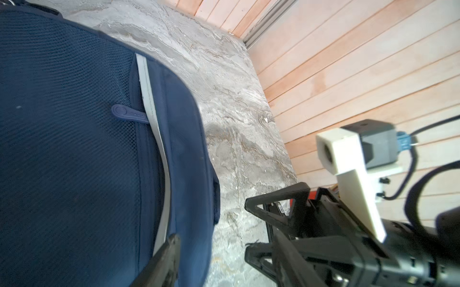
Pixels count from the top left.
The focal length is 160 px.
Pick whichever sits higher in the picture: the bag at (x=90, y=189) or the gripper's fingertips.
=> the bag at (x=90, y=189)
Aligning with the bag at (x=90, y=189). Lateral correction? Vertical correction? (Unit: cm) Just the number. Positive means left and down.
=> 10.0, -0.7
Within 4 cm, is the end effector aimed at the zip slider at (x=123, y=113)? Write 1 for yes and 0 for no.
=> 0
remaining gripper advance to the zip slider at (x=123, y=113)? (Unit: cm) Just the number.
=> 9.5
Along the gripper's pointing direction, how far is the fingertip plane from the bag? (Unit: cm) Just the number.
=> 3.4
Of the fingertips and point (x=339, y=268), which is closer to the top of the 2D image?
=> the fingertips
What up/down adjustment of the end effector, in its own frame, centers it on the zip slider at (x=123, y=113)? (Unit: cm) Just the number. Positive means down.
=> -4.5
